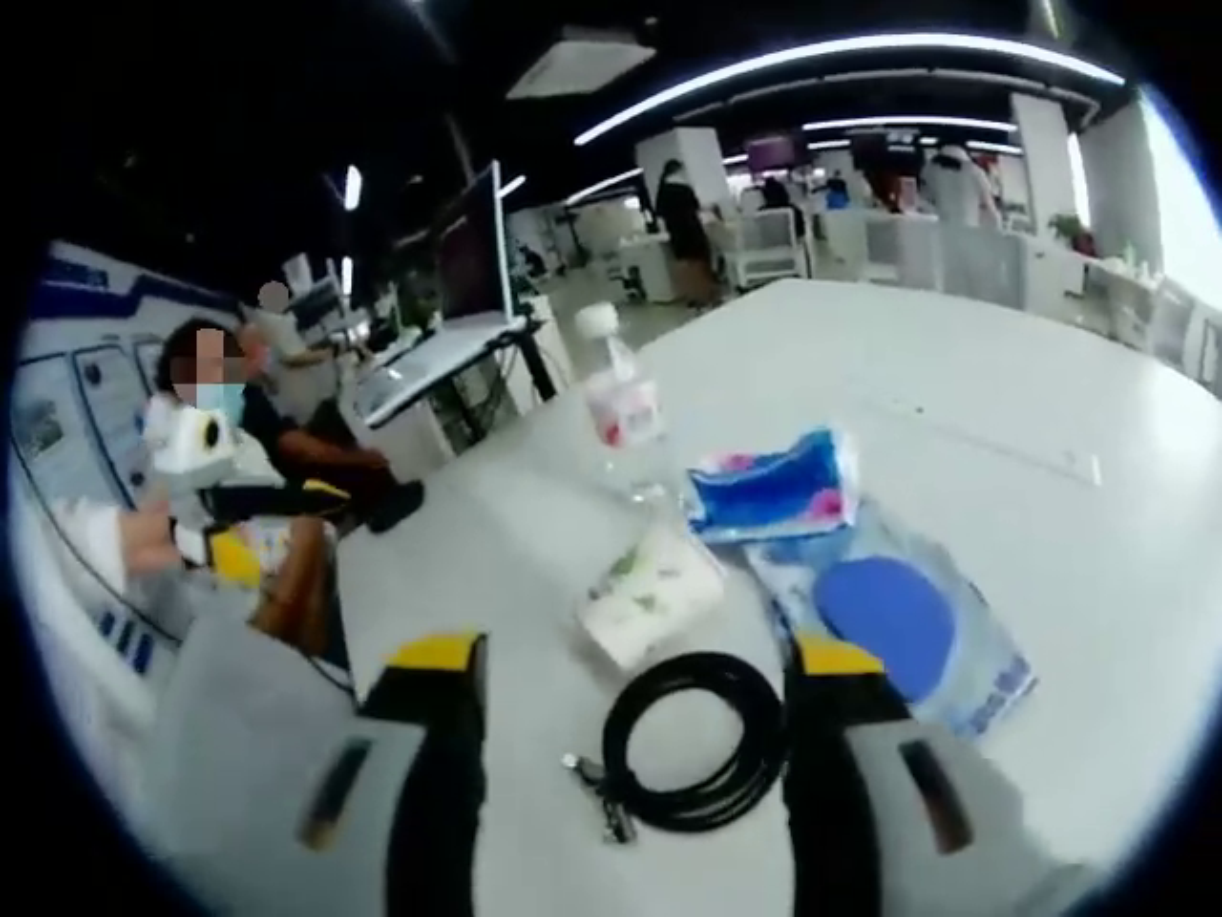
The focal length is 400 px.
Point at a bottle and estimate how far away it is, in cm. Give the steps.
Pixel: (621, 396)
Edges: (592, 416), (657, 399)
Size in the image = √((657 − 592)² + (416 − 399)²) = 67 px
Real size ≈ 5.4 cm
Depth = focal length × real size ÷ size in the image = 400 × 5.4 ÷ 67 = 32.2 cm
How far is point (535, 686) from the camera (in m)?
0.24
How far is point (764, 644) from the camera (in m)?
0.22
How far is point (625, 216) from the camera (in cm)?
484.7
